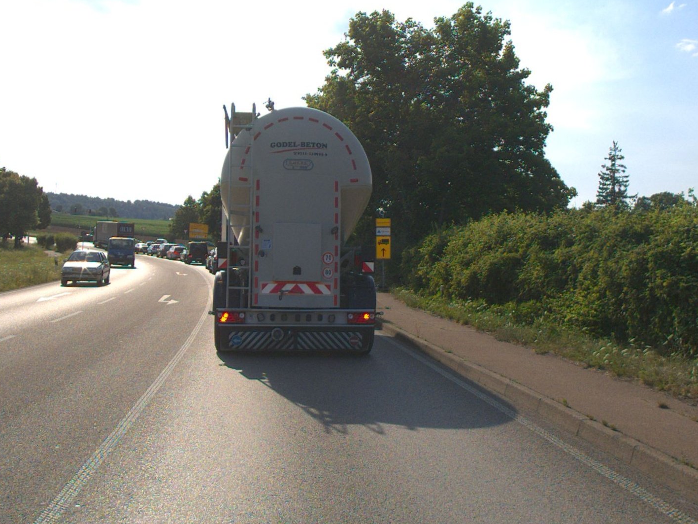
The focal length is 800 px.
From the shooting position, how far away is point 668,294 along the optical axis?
11369mm

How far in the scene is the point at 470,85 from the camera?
34.3 meters

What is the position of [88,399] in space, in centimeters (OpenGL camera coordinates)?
(-274, -138, -825)

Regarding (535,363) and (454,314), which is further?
(454,314)

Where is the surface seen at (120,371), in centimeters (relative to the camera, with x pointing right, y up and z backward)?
(-299, -137, -1028)

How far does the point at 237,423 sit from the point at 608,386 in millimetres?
4334

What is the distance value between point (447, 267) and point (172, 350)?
39.9ft

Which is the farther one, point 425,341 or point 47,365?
point 425,341

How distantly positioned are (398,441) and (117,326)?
11.1 m

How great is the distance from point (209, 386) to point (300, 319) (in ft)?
9.70

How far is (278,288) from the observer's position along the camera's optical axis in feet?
39.1

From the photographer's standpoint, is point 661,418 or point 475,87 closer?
point 661,418

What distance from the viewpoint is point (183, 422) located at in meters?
7.23

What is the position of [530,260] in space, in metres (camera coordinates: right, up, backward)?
(3.95, 0.03, -17.54)

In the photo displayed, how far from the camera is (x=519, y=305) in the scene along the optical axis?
16664 mm

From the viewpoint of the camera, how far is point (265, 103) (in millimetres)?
12547

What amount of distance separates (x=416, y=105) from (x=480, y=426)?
27856 mm

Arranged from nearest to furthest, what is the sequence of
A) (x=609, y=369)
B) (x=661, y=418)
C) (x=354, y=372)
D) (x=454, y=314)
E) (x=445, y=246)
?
(x=661, y=418) → (x=609, y=369) → (x=354, y=372) → (x=454, y=314) → (x=445, y=246)

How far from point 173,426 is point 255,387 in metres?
2.25

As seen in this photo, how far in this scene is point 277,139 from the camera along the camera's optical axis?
40.4 feet

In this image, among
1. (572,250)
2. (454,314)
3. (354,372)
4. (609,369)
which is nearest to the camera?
(609,369)

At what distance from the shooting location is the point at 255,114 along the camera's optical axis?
1234 centimetres

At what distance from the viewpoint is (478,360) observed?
1115 cm
